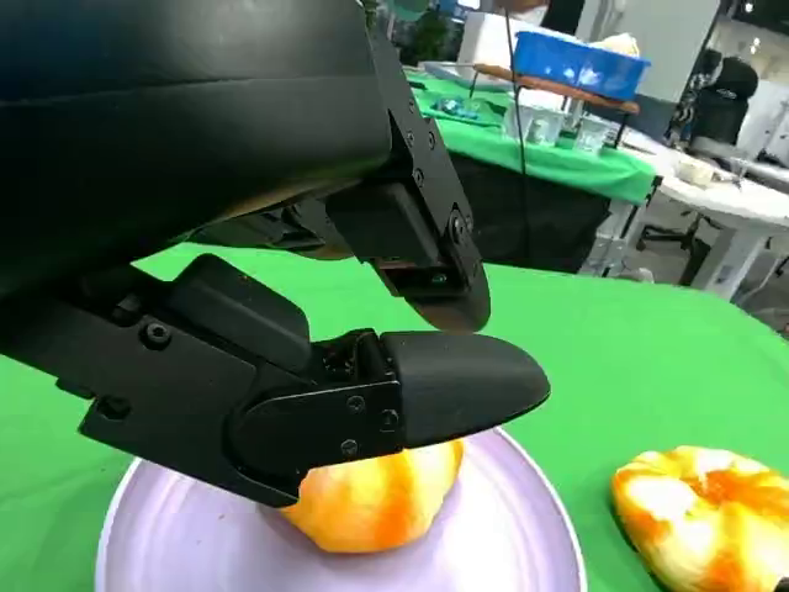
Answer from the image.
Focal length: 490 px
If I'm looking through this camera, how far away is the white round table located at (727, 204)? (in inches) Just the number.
36.9

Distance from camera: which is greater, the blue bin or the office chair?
office chair

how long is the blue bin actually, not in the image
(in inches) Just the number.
9.2

